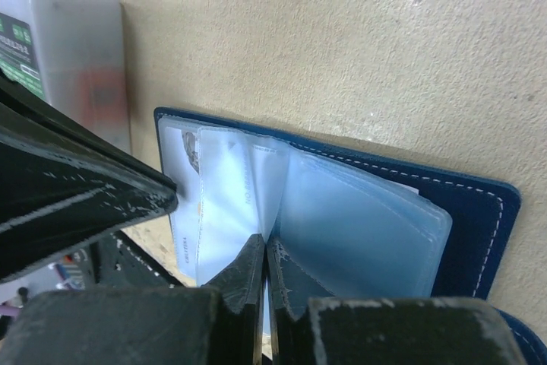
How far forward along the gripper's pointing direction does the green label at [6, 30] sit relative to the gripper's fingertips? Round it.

~9 centimeters

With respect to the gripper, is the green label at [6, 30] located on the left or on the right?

Left

